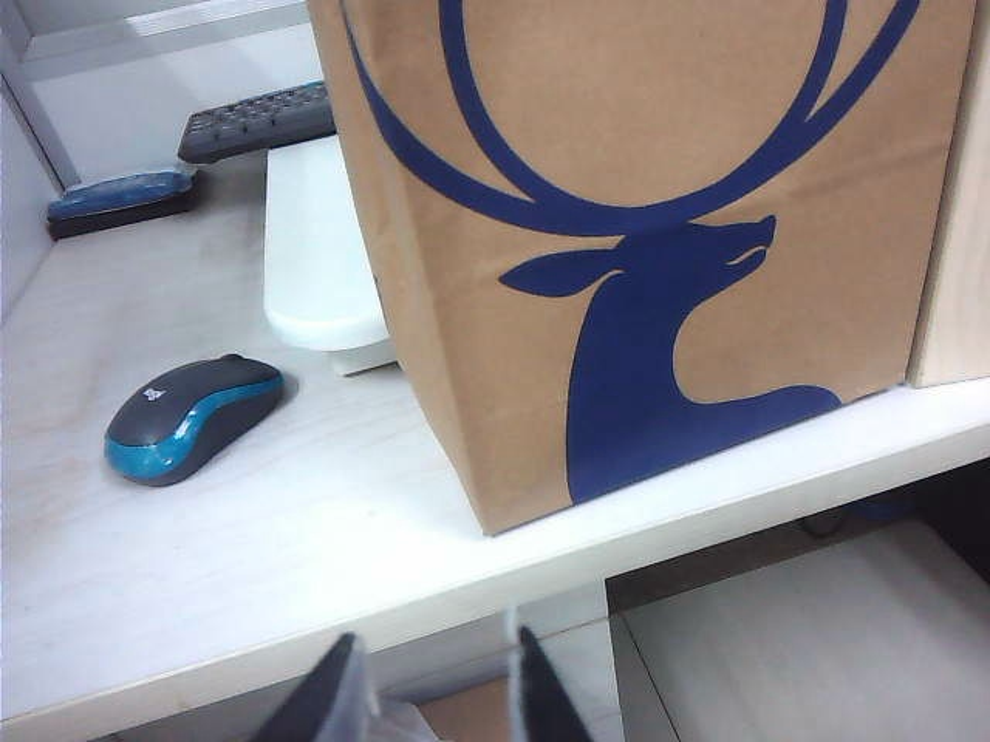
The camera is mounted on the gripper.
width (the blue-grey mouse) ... 5 cm
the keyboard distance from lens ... 61 cm
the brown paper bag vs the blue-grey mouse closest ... The brown paper bag
